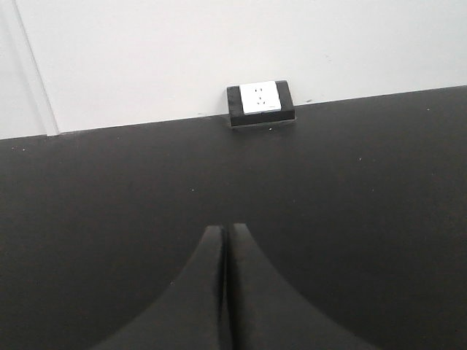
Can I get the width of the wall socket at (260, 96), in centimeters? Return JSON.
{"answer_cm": 8.4}

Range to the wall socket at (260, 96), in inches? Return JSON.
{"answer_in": 32.4}

